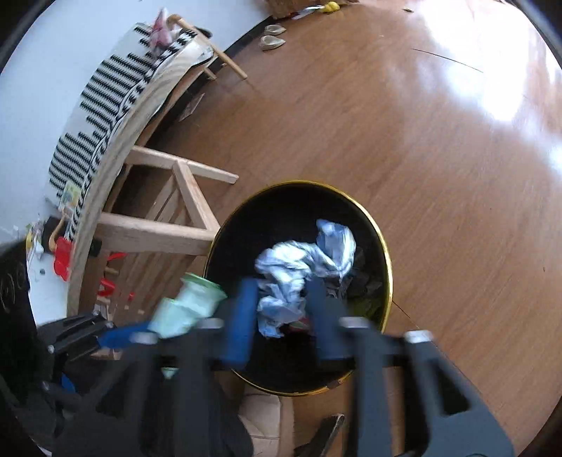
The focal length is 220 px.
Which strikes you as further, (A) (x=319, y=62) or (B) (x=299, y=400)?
(A) (x=319, y=62)

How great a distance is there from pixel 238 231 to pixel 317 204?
0.128m

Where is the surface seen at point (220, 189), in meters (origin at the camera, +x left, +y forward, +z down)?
(0.243, 0.814, -0.160)

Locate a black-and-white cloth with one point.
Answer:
[105, 101]

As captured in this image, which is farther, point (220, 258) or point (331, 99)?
point (331, 99)

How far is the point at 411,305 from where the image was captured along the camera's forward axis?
37.3cm

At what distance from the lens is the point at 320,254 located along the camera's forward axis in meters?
0.135

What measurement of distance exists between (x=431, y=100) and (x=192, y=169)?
769 mm

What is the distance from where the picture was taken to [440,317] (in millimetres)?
329

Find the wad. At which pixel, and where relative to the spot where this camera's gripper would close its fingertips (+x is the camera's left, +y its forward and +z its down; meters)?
(301, 267), offset (-0.011, 0.001, -0.014)

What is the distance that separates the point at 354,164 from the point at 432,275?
0.343 m

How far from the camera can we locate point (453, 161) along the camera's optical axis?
39.4 cm

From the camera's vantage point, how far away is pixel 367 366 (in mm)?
61

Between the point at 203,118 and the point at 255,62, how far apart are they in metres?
0.524

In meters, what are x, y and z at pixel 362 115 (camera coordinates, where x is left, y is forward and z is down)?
(-0.249, 0.572, -0.358)

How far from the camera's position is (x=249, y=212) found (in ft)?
1.023

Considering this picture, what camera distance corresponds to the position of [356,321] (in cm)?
8.7

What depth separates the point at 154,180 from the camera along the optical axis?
133.9 cm

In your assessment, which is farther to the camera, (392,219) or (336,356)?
(392,219)
